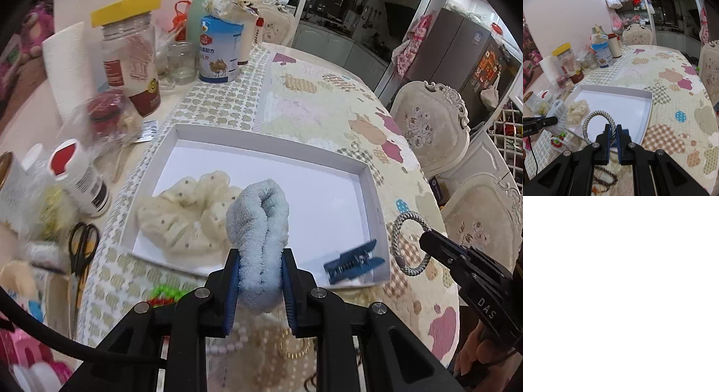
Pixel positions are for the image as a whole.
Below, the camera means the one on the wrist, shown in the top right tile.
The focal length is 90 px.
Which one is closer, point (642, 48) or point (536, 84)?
point (536, 84)

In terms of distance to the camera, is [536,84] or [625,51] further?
[625,51]

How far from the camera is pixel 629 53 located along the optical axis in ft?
2.224

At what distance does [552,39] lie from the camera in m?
0.390

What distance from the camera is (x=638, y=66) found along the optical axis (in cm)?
49.9

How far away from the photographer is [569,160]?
0.051m

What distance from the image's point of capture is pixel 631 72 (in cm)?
46.7

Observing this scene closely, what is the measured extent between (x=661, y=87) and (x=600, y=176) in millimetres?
369

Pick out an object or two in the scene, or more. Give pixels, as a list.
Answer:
- grey braided hair tie (599, 113)

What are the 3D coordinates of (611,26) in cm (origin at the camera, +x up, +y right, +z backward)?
(110.5, -11.5, -111.2)

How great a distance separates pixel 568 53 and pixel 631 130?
0.499 meters

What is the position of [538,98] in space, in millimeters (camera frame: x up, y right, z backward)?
(7, -397, -318)

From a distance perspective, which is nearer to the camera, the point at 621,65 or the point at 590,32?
the point at 621,65

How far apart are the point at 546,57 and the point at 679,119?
663mm

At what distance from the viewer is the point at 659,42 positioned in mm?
2512

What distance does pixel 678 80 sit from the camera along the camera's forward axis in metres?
0.360

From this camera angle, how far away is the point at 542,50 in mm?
354

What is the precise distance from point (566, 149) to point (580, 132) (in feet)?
0.257
